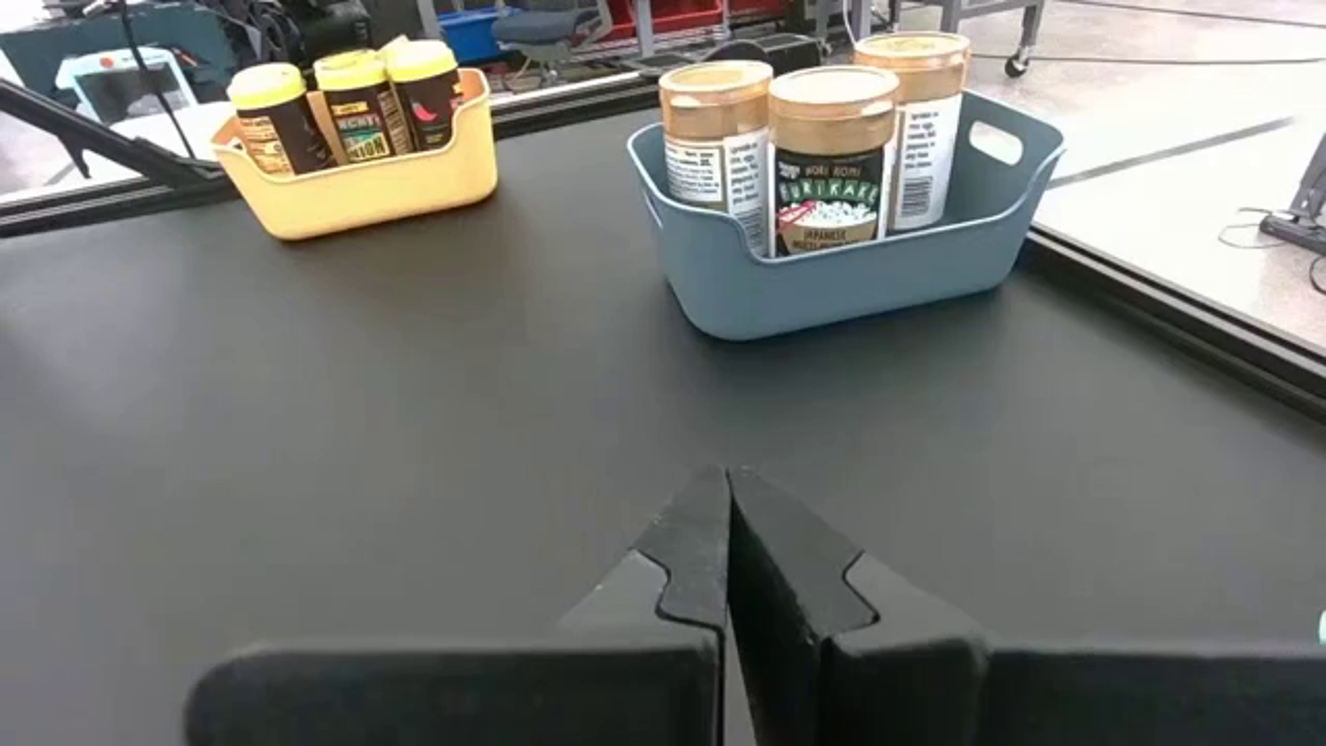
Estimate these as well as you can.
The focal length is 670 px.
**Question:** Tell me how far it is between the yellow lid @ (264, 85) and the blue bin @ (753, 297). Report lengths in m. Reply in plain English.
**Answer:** A straight line from the yellow lid @ (264, 85) to the blue bin @ (753, 297) would be 0.392 m long.

